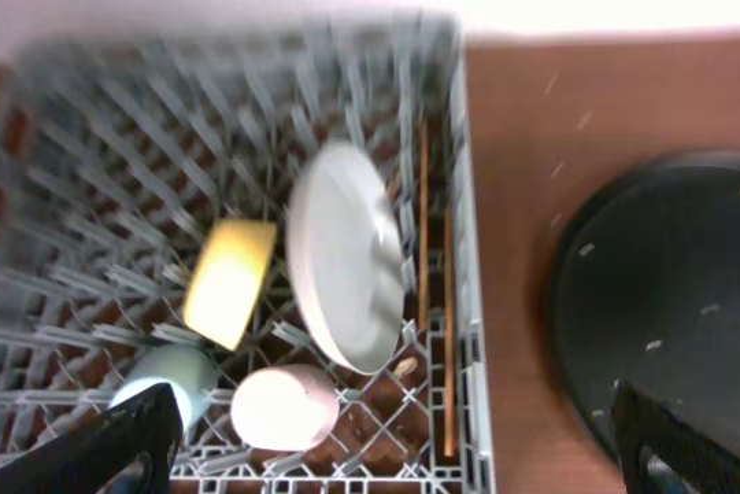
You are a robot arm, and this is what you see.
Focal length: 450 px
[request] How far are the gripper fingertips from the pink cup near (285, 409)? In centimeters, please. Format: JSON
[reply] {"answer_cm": 26.5}
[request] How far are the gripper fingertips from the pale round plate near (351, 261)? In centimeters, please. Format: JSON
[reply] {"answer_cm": 29.4}
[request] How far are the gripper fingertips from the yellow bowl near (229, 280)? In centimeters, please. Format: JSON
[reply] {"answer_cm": 30.9}
